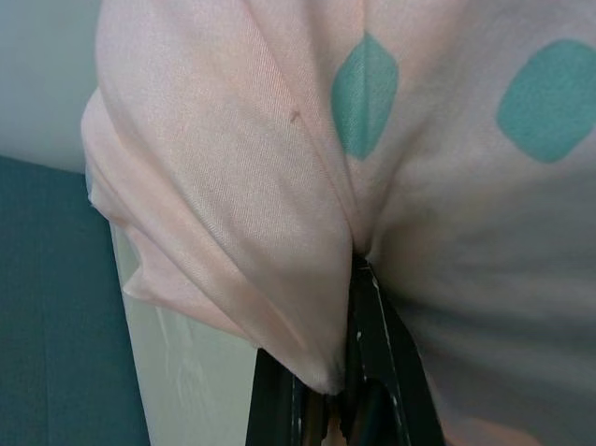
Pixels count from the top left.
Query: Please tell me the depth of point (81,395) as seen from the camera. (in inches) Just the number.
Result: 18.5
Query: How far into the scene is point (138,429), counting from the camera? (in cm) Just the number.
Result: 48.7
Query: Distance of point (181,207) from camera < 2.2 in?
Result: No
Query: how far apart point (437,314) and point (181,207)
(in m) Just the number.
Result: 0.059
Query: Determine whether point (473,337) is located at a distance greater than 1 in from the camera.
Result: Yes
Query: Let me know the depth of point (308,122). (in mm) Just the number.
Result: 68
